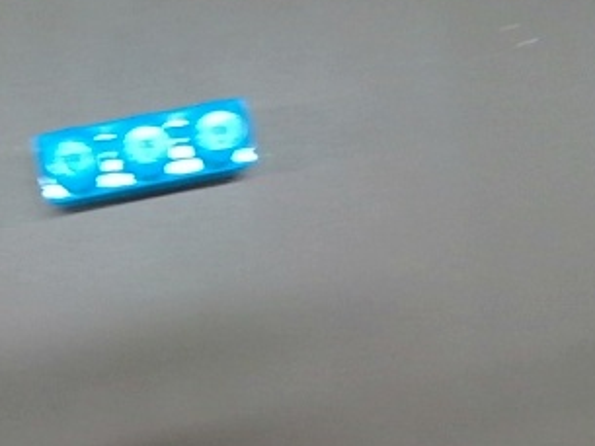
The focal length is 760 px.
Before I do anything, I need to know how wide the blue three-stud brick at (168, 148) is. Use centimetres. Use a full sentence.

The real-world width of the blue three-stud brick at (168, 148) is close to 3.4 centimetres.

Need the blue three-stud brick at (168, 148)'s length. Use centimetres. Use a full sentence.

The maximum extent of the blue three-stud brick at (168, 148) is roughly 9.3 centimetres.

Estimate the distance from the camera to the blue three-stud brick at (168, 148). Use centimetres. Use a full sentence.

The blue three-stud brick at (168, 148) is at a depth of 32.3 centimetres.

